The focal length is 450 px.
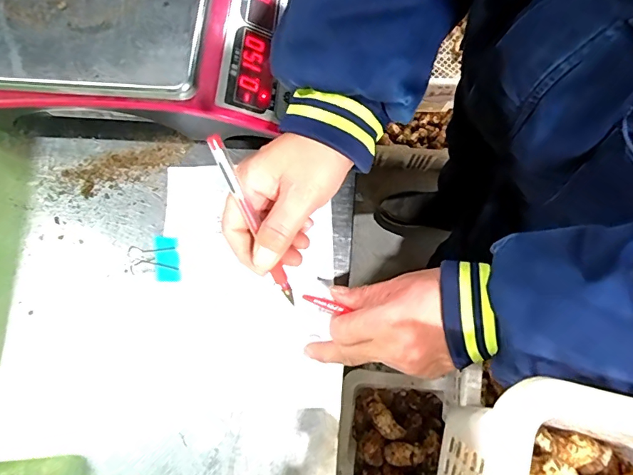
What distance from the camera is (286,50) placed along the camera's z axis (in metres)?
0.282

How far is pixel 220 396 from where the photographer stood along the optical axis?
36.2cm

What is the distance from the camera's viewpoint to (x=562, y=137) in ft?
1.074

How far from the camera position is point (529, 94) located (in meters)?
0.331

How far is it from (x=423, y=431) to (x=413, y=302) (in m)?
0.337

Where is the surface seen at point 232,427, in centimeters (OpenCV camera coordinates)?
(-6.7, 15.1, 35.7)

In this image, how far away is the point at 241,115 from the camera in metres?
0.357

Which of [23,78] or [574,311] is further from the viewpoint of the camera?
[23,78]

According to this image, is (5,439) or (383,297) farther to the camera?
(5,439)

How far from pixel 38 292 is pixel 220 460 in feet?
0.699

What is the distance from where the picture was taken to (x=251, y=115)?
14.24 inches

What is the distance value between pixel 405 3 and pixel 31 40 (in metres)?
0.272

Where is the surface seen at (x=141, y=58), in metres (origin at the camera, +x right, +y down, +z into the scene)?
(-0.127, -0.130, 0.326)

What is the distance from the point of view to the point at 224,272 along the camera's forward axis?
0.390m

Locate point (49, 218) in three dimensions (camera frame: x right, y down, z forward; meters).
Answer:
(-0.241, -0.017, 0.405)

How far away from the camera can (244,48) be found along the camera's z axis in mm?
370

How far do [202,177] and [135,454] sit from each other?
0.236 meters

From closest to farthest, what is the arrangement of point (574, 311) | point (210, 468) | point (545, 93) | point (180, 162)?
point (574, 311) < point (545, 93) < point (210, 468) < point (180, 162)

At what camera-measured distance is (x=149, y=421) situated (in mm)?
357

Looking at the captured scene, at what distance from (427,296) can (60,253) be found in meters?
0.319

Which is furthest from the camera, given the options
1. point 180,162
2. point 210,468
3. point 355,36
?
point 180,162

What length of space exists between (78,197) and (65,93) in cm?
11.0

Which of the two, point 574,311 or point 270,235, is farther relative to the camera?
point 270,235
